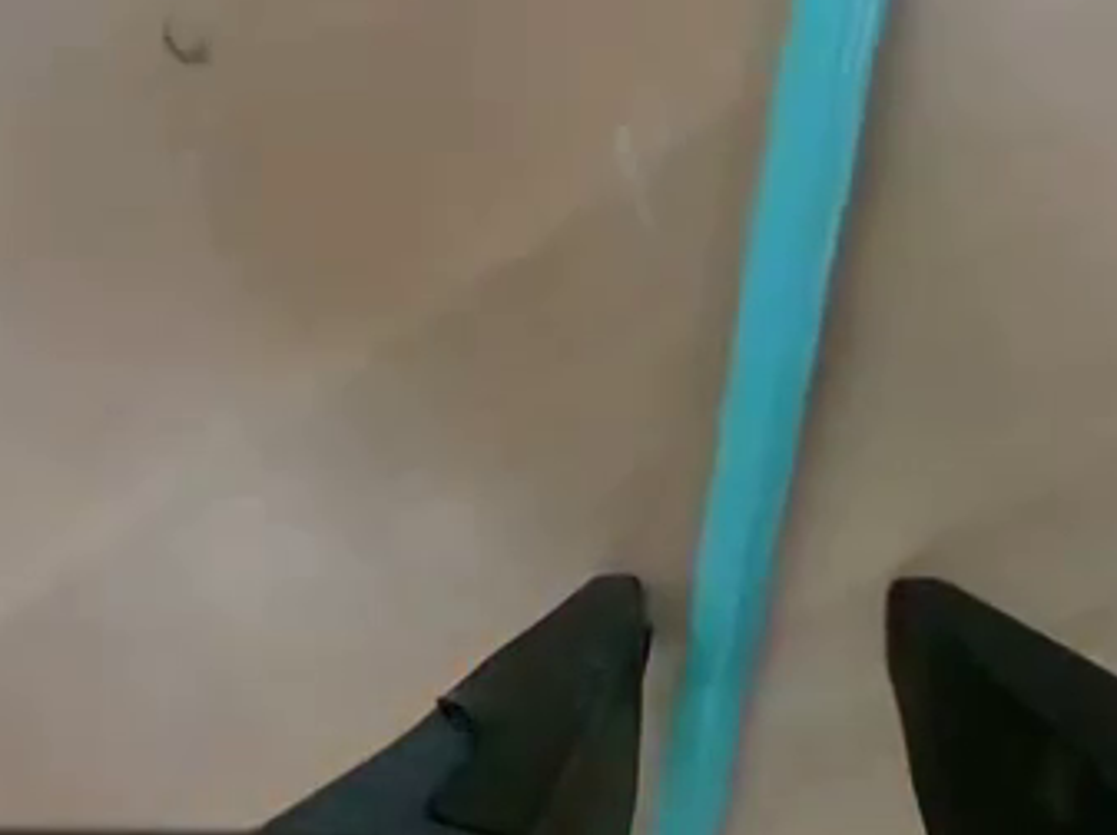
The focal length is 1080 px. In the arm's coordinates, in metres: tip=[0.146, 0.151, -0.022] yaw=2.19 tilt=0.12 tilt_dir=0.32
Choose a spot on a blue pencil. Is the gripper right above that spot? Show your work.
Blue pencil: at (770, 399)
Going straight down, the gripper lands at: (791, 619)
Offset right in the picture ≈ -0.003 m
Offset up in the picture ≈ 0.025 m
Picture right, in the arm's axes = (cos(yaw), sin(yaw)) = (cos(2.19), sin(2.19)) = (-0.580, 0.814)
Picture up, in the arm's axes = (-sin(yaw), cos(yaw)) = (-0.814, -0.580)
Move = offset right × picture right + offset up × picture up = -0.003 × (-0.580, 0.814) + 0.025 × (-0.814, -0.580) = (-0.019, -0.017) m
New position = tip + move = (0.146, 0.151) + (-0.019, -0.017) = (0.127, 0.134) m
Distance to move = √((-0.019)² + (-0.017)²) = 0.025 m
Lined up (within 0.02 m)? 0.025 ≥ 0.02, so no
